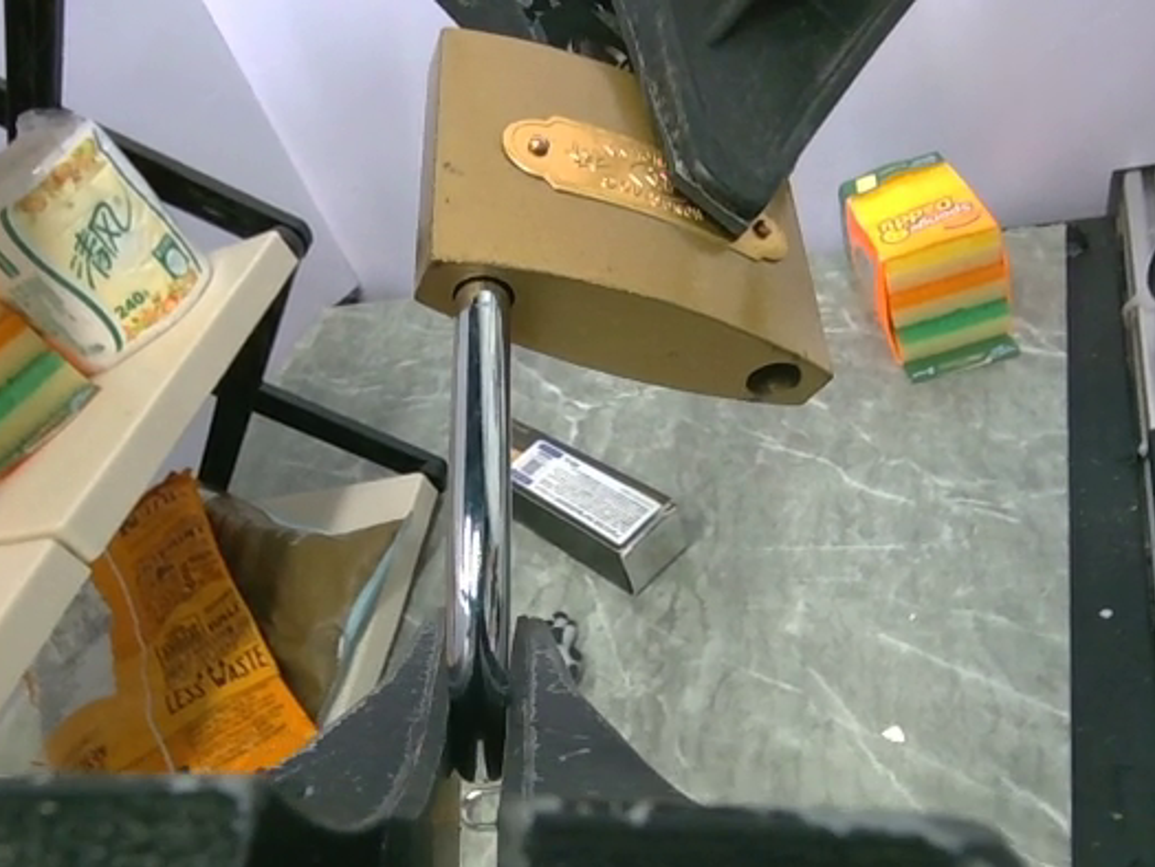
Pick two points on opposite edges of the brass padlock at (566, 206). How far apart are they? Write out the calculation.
Actual size ≈ 6.3 cm
Opposite edges: (424, 166), (809, 276)
Size in pixels = √((809 - 424)² + (276 - 166)²) = 400 px
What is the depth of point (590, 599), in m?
0.534
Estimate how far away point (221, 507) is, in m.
0.622
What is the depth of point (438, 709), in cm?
9.9
